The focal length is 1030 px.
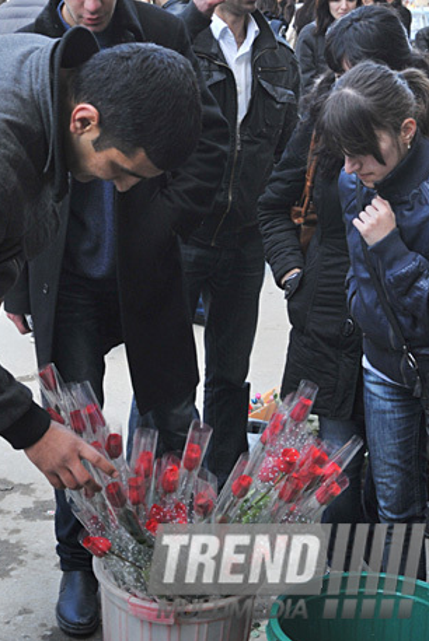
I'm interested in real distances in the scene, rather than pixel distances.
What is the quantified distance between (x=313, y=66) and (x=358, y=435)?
473 cm

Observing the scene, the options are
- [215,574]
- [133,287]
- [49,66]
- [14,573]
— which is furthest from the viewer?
[14,573]

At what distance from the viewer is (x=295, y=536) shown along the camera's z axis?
8.08ft

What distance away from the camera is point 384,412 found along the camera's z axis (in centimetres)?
282

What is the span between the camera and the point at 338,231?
3.16 metres

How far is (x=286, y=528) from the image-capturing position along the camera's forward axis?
2.47 metres

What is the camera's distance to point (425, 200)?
2538 mm

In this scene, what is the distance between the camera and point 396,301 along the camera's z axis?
2.59 metres

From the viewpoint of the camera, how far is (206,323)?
3.83 meters

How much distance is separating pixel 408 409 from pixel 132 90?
132 cm

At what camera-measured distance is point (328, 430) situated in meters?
3.22

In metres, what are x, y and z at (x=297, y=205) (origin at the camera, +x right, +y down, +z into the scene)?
(0.28, -0.39, 3.45)

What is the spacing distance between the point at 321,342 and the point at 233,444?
838 mm

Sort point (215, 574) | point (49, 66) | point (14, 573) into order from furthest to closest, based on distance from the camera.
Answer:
point (14, 573), point (215, 574), point (49, 66)

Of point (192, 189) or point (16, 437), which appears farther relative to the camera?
point (192, 189)

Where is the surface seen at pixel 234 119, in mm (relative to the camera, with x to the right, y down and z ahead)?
(72, -718, 3695)

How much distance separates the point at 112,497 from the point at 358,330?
39.6 inches

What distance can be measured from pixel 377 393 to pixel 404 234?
482mm

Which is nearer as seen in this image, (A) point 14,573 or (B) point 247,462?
(B) point 247,462

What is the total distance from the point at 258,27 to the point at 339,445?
1657 mm

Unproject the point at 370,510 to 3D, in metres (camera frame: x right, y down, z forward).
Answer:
(0.50, 0.61, 3.33)

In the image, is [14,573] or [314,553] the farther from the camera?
[14,573]

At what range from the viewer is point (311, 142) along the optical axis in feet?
10.7
